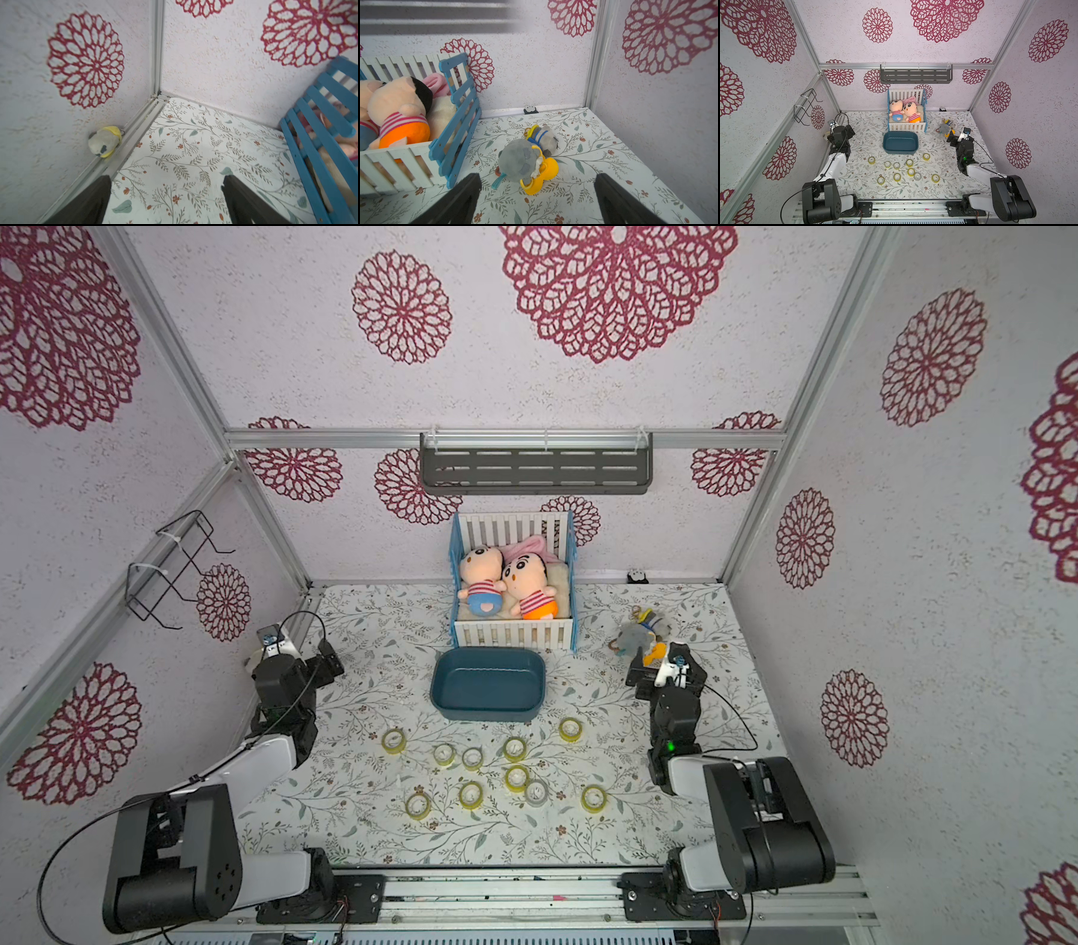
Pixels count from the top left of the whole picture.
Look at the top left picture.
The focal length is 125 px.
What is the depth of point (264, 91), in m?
0.382
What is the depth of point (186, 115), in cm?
40.6
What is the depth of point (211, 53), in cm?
38.7
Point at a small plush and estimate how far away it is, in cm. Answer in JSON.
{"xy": [104, 140], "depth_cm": 28.6}
